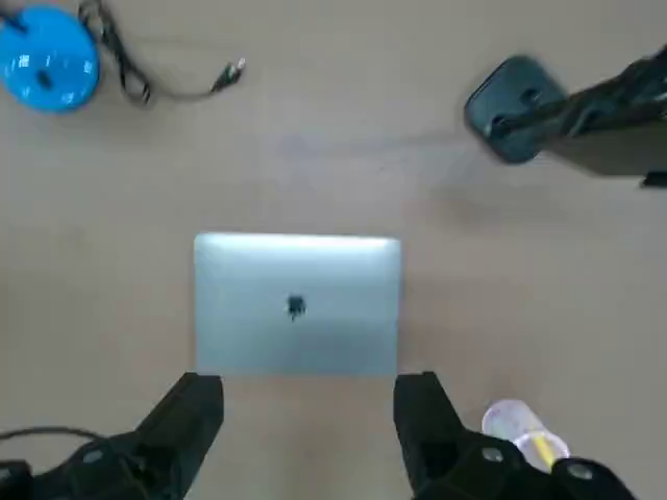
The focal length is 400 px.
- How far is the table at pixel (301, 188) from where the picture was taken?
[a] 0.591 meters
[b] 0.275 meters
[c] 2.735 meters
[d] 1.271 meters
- a
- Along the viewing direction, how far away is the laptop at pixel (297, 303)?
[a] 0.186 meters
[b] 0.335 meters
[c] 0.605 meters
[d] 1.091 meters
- c
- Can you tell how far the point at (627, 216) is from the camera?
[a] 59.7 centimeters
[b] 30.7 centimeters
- a
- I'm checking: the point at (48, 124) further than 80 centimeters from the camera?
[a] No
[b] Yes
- a
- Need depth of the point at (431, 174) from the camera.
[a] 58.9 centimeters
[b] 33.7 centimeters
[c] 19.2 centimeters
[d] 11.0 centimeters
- a
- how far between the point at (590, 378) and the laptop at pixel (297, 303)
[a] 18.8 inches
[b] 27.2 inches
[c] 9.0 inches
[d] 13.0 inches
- a
